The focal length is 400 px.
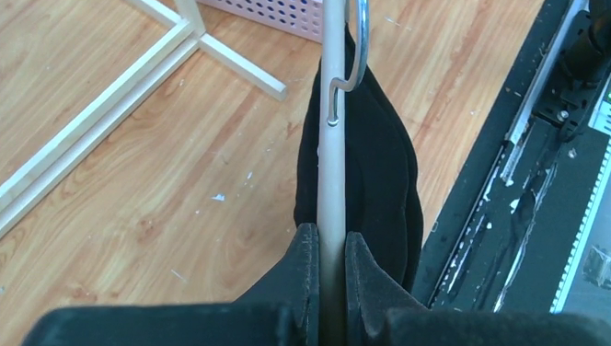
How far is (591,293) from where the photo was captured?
410 millimetres

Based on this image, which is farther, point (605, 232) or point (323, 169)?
point (605, 232)

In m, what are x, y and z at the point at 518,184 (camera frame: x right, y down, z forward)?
(0.257, 0.014, 0.457)

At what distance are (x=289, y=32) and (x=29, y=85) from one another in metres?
0.321

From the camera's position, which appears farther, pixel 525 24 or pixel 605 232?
pixel 525 24

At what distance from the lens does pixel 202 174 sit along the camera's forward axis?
0.464 meters

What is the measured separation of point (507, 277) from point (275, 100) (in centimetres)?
34.0

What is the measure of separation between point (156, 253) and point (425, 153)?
0.325 metres

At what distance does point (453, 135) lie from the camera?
1.582 feet

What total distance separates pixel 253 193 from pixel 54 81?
0.284m

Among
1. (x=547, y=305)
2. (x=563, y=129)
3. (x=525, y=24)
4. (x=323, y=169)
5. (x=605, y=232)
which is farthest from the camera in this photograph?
(x=525, y=24)

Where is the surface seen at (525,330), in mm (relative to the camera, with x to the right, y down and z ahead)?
(18, 13, 31)

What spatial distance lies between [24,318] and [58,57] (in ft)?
1.015

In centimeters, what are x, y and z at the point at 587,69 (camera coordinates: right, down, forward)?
(35.5, -13.1, 47.2)

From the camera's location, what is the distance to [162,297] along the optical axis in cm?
41.6

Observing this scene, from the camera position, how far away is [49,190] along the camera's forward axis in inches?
17.80

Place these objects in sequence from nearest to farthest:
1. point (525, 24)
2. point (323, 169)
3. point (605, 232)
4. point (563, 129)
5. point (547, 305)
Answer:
point (323, 169)
point (547, 305)
point (605, 232)
point (563, 129)
point (525, 24)

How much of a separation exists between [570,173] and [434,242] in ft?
0.644

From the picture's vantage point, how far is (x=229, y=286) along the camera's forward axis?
0.420 meters

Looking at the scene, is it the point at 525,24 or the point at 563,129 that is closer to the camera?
the point at 563,129

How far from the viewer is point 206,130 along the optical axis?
0.485m

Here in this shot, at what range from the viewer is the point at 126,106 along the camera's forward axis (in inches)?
18.78

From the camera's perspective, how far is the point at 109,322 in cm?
3.5
